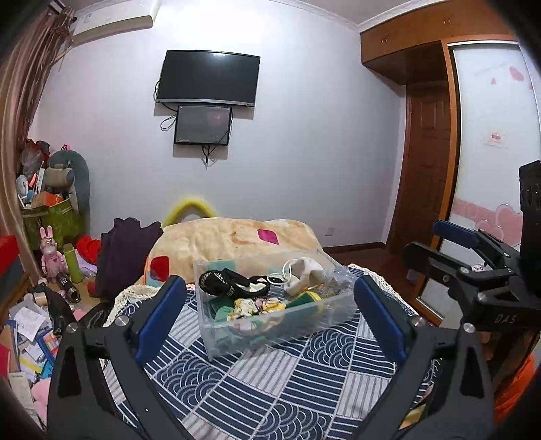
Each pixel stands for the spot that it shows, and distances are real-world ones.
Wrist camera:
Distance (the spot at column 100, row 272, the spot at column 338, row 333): 75.1 centimetres
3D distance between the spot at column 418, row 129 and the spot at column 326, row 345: 235.7 centimetres
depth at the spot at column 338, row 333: 28.2 centimetres
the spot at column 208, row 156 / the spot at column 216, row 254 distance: 97.6 centimetres
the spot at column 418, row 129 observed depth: 166.7 centimetres
